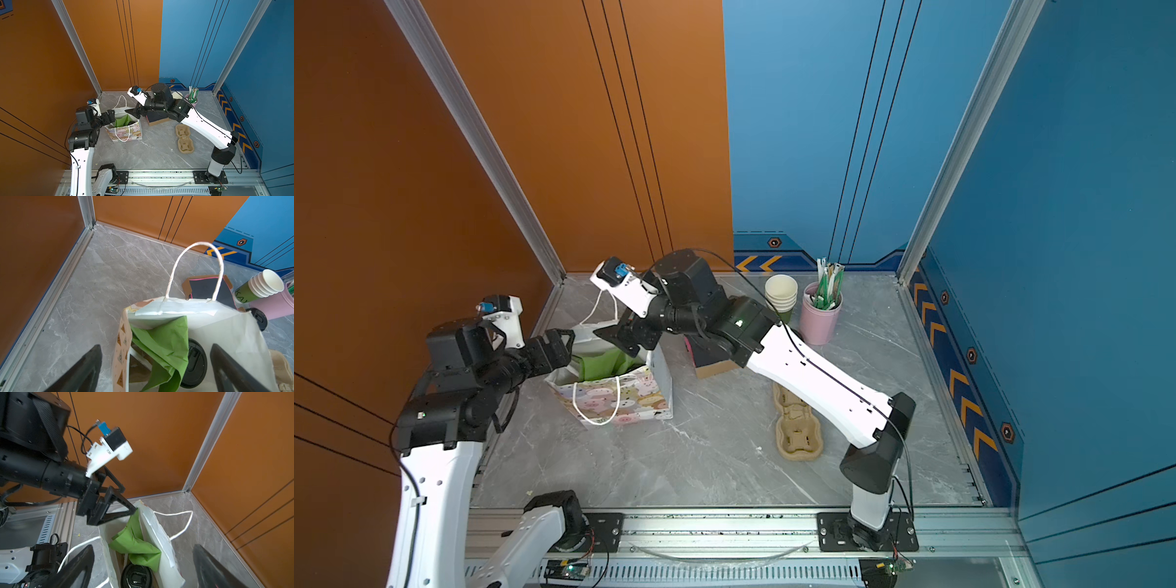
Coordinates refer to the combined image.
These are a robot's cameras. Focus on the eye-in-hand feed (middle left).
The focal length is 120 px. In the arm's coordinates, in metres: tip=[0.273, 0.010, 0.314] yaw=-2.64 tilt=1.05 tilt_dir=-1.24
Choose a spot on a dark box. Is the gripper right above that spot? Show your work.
Dark box: at (207, 288)
Spot straight below the gripper: (128, 359)
Error right in the picture ≈ 0.284 m
Error up in the picture ≈ 0.230 m
Picture right, in the arm's axes = (cos(yaw), sin(yaw)) = (cos(-2.64), sin(-2.64)) = (-0.877, -0.481)
Picture up, in the arm's axes = (-sin(yaw), cos(yaw)) = (0.481, -0.877)
Move = error right * picture right + error up * picture up = 0.284 * (-0.877, -0.481) + 0.230 * (0.481, -0.877) = (-0.138, -0.338) m
Target = tip + move = (0.273, 0.010) + (-0.138, -0.338) = (0.135, -0.328) m
Distance to move = sqrt((-0.138)^2 + (-0.338)^2) = 0.365 m
Lined up (within 0.02 m)? 0.365 >= 0.02, so no
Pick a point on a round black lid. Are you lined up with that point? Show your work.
Round black lid: at (196, 364)
Spot straight below the gripper: (128, 359)
Error right in the picture ≈ 0.132 m
Error up in the picture ≈ -0.012 m
Picture right, in the arm's axes = (cos(yaw), sin(yaw)) = (cos(-2.64), sin(-2.64)) = (-0.877, -0.481)
Picture up, in the arm's axes = (-sin(yaw), cos(yaw)) = (0.481, -0.877)
Move = error right * picture right + error up * picture up = 0.132 * (-0.877, -0.481) + (-0.012) * (0.481, -0.877) = (-0.122, -0.053) m
Target = tip + move = (0.273, 0.010) + (-0.122, -0.053) = (0.151, -0.043) m
Distance to move = sqrt((-0.122)^2 + (-0.053)^2) = 0.133 m
Lined up (within 0.02 m)? 0.133 >= 0.02, so no
